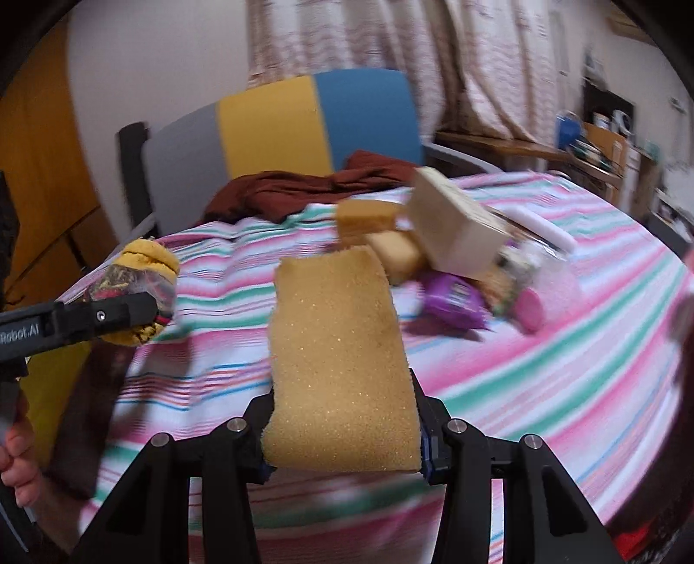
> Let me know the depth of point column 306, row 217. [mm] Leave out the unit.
366
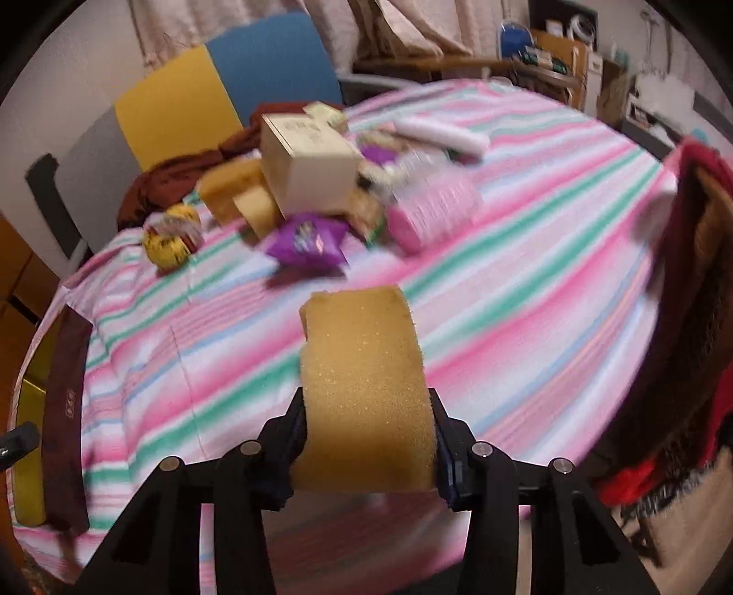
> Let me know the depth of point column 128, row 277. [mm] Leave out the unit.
281
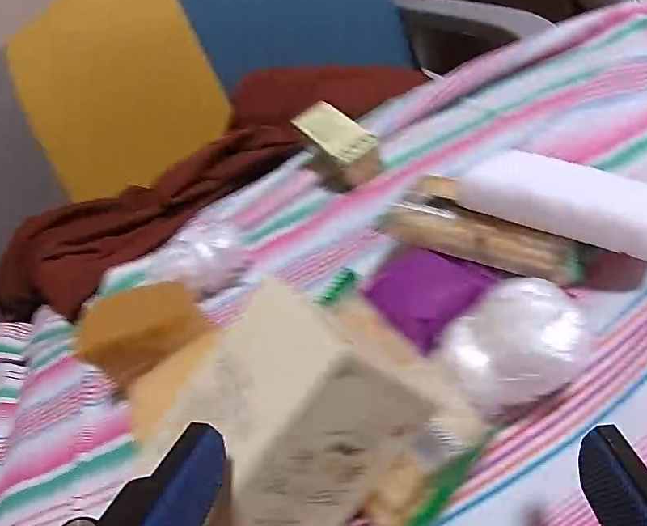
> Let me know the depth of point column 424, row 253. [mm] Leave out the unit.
216
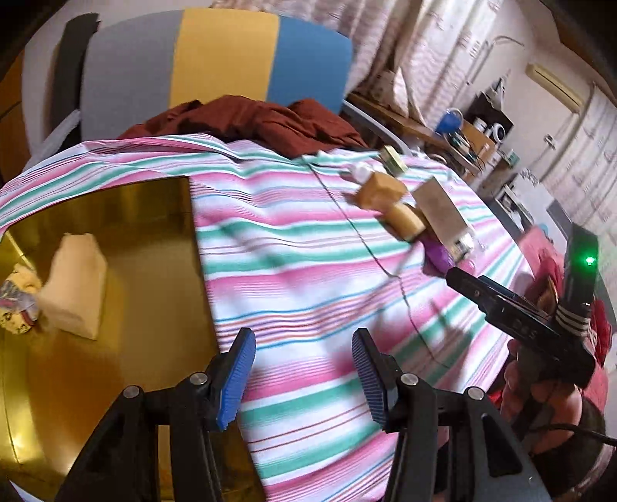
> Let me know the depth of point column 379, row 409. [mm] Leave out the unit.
69
